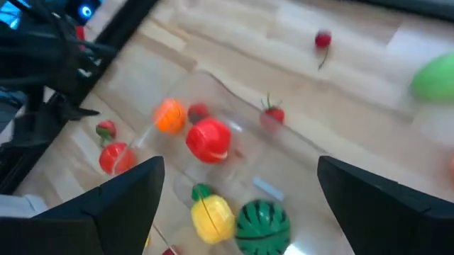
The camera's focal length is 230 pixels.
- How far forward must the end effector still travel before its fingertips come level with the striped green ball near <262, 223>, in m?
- Estimated 0.093 m.
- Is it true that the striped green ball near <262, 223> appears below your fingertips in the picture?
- Yes.
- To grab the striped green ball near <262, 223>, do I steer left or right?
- The answer is right.
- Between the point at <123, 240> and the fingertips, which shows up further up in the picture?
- In the picture, the fingertips appear further up.
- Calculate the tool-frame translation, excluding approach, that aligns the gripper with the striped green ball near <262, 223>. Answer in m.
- Move the gripper 0.028 m to the right and 0.122 m down.
